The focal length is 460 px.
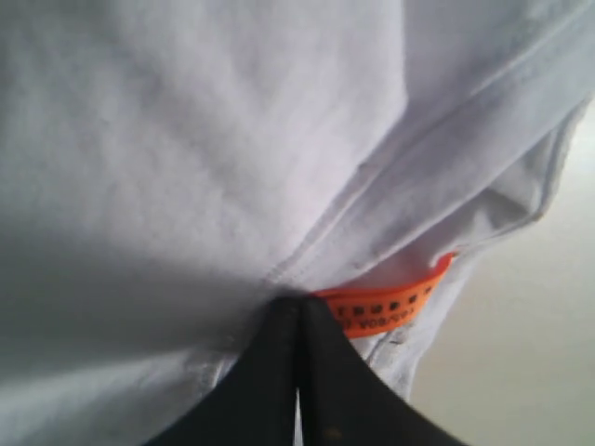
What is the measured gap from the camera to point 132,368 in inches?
4.16

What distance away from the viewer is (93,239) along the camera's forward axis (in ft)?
0.268

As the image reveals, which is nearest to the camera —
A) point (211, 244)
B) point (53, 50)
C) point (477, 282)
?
point (53, 50)

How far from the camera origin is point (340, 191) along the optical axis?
108 millimetres

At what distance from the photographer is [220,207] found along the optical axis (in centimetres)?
9.2

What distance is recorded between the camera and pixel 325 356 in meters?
0.087

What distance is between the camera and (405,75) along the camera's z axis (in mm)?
100

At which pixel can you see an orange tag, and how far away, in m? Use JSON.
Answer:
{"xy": [390, 303], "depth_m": 0.120}

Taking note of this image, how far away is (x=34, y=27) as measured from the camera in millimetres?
64

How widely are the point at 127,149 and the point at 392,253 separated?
0.070 metres

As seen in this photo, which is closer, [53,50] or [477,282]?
[53,50]

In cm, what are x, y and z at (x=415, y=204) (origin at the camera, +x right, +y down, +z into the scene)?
(3.0, 0.0, 11.4)

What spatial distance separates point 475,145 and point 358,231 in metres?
0.035

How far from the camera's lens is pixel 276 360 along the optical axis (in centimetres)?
8.5

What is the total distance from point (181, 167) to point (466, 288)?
0.105m

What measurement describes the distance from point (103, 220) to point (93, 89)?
0.075 feet

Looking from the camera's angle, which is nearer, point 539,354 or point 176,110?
point 176,110

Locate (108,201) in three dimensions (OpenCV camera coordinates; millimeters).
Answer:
(-33, -1, 80)
